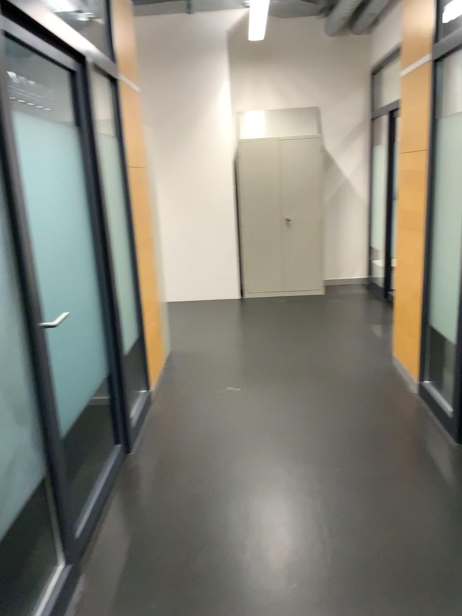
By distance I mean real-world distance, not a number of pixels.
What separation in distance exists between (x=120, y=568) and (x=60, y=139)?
1729mm

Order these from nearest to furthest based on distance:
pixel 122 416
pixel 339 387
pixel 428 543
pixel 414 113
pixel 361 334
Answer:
pixel 428 543 → pixel 122 416 → pixel 414 113 → pixel 339 387 → pixel 361 334

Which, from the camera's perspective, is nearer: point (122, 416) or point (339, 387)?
point (122, 416)

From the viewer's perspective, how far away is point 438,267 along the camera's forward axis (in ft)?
10.5

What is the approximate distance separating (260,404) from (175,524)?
127 cm

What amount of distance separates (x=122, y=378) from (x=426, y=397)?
190 centimetres

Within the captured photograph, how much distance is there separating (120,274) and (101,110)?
985mm

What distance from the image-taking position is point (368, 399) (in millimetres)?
3381

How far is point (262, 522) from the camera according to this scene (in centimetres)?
224

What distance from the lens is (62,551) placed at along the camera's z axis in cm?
188

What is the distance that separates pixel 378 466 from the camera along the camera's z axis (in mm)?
2611

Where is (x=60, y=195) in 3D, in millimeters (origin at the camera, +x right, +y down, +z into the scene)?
(-677, -424, 2039)

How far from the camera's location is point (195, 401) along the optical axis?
11.4 ft

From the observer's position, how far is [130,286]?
292 centimetres

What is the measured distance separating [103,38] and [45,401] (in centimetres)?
217

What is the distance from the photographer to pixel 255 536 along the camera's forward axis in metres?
2.16

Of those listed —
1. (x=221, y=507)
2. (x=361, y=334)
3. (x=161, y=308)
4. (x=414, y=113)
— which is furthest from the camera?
(x=361, y=334)

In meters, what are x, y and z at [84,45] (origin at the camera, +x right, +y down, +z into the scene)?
(-0.61, -1.07, 2.14)

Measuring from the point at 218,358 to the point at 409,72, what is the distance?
2473mm

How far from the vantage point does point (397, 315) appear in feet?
11.5

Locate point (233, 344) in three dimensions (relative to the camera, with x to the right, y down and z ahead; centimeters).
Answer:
(3, 38, 455)

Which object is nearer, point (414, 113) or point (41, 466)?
point (41, 466)

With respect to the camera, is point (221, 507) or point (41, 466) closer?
point (41, 466)
